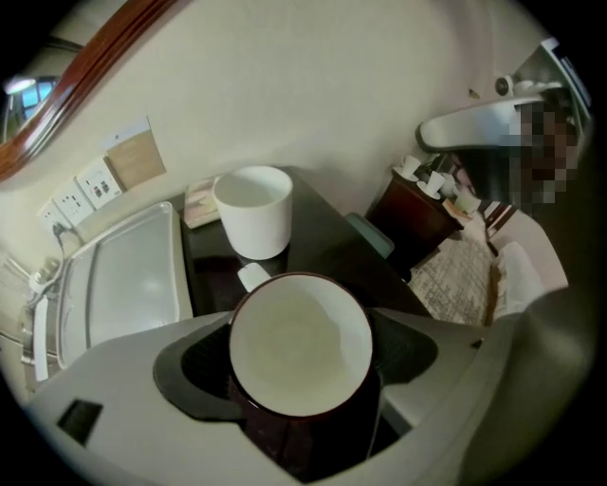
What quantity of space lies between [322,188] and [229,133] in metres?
0.369

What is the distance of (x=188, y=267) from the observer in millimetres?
167

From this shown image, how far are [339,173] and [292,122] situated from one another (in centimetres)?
27.8

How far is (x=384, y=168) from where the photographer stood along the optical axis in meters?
0.657

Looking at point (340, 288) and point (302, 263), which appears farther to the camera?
point (302, 263)

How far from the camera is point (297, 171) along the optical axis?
408mm

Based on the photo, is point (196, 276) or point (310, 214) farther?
point (310, 214)

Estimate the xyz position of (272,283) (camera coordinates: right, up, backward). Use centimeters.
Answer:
(-1.9, -2.9, -9.4)

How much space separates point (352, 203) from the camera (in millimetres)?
735

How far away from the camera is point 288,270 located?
0.185m

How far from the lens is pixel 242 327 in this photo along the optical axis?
2.94 inches

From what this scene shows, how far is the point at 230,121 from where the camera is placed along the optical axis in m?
0.223

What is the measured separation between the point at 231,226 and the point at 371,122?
1.897 feet

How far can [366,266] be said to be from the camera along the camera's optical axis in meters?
0.201

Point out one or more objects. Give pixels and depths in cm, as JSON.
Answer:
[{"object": "worktop", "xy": [326, 237], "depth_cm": 22.6}]

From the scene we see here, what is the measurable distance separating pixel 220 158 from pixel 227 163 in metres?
0.019

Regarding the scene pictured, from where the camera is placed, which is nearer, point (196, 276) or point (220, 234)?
point (196, 276)

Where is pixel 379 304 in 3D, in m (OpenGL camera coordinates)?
(0.106, -0.084, -0.166)
